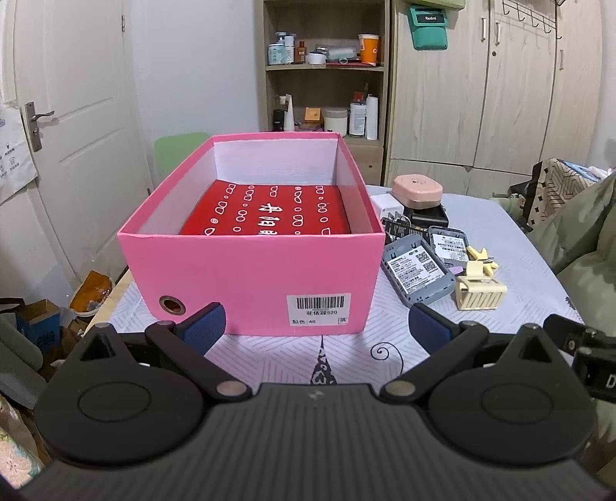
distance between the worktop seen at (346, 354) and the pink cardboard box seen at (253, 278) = 4.2 inches
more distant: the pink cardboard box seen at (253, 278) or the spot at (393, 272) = the spot at (393, 272)
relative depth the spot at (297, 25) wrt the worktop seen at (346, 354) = 32.1 inches
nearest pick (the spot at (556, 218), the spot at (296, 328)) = the spot at (296, 328)
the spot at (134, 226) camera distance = 8.8 inches
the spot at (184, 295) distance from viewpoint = 8.8 inches
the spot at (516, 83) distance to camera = 32.6 inches
